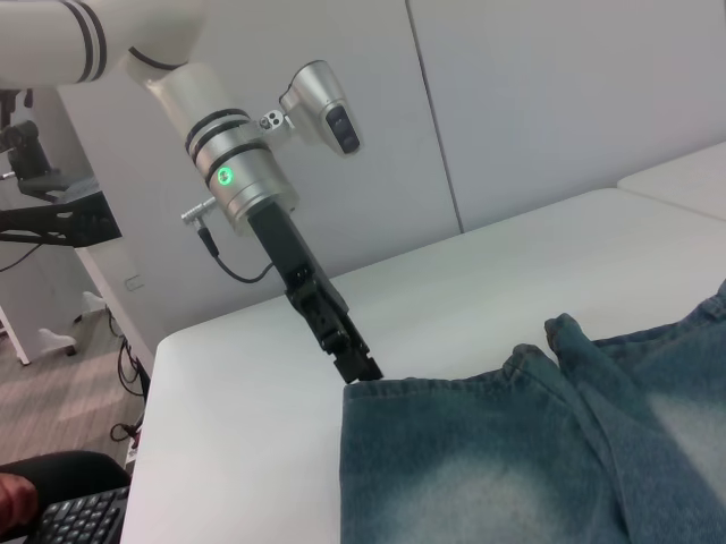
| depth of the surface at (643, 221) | 729 millimeters |
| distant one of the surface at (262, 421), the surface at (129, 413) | The surface at (129, 413) |
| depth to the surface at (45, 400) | 2659 millimeters |
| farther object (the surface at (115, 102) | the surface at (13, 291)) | The surface at (13, 291) |
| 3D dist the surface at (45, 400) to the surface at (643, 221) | 2523 millimeters |
